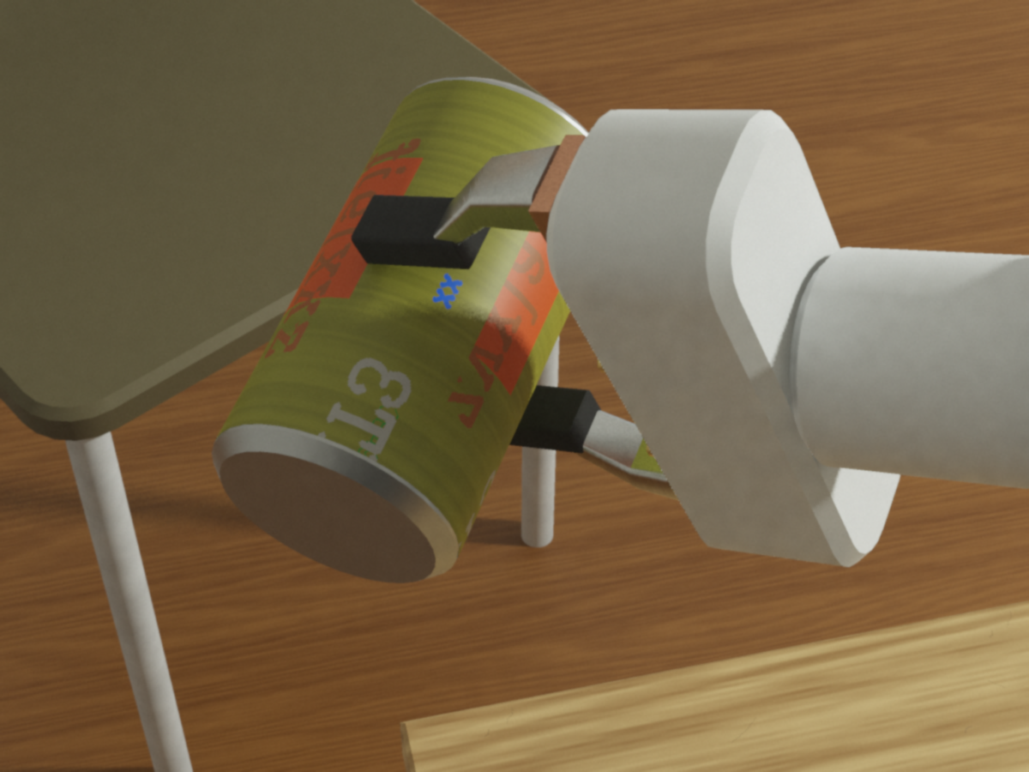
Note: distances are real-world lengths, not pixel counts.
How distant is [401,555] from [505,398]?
46 mm

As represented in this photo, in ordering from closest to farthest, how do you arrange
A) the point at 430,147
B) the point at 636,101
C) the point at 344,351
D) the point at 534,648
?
the point at 344,351 → the point at 430,147 → the point at 534,648 → the point at 636,101

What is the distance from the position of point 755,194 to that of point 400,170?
0.394ft

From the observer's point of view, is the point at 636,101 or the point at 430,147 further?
the point at 636,101

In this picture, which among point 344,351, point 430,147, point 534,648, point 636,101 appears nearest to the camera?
point 344,351

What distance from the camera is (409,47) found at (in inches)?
53.42

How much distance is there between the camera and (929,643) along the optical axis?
2.591ft

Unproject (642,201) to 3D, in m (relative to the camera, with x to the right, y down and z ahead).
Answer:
(0.027, -0.038, 0.383)

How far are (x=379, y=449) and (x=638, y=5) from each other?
5.897 ft

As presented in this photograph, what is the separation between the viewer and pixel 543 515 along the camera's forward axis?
1592 millimetres

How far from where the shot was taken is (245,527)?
163.8 cm

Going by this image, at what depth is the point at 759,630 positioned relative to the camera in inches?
61.63

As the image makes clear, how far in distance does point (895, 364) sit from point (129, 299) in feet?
2.813

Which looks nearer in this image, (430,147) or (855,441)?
(855,441)

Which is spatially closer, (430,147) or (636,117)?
(636,117)

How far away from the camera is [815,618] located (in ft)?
5.166

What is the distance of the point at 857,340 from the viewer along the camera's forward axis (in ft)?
1.292

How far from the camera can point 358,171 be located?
126.4 cm

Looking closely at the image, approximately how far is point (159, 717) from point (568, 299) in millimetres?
1046

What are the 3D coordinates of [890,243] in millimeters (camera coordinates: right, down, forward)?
(384, -146, 1887)

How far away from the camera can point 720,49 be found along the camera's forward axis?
2102 millimetres

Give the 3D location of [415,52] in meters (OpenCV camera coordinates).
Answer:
(-0.072, -0.244, 1.353)

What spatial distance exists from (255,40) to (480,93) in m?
0.918
